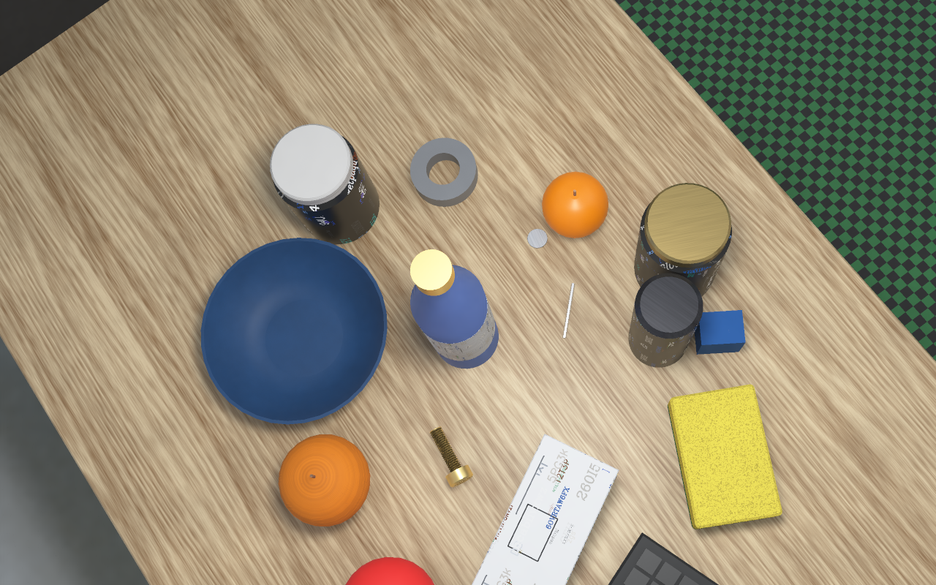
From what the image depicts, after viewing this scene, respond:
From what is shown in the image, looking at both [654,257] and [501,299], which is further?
[501,299]

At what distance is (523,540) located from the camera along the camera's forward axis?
33.75 inches

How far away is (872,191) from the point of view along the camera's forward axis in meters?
1.596

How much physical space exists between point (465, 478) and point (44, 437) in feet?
2.457

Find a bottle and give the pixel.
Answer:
[452, 310]

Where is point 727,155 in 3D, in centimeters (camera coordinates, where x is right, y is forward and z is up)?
(24.3, 99.1, 12.8)

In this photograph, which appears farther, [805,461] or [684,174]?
[684,174]

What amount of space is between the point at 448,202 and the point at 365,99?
0.143 metres

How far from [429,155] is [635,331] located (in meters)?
0.272

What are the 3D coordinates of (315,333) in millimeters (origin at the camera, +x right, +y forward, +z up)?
(-142, 987, -39)

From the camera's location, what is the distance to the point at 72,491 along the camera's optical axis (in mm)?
1380

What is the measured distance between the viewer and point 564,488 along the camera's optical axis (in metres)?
0.864

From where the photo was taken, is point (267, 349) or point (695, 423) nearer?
point (695, 423)

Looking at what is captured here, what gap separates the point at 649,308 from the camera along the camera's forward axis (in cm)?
82.7

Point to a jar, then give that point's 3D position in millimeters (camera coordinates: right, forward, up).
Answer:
[684, 235], at (171, 836, 45)

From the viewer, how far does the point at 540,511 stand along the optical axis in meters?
0.862

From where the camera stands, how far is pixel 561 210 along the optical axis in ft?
3.088

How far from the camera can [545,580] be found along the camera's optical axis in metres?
0.848

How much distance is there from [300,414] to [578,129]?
0.375 meters
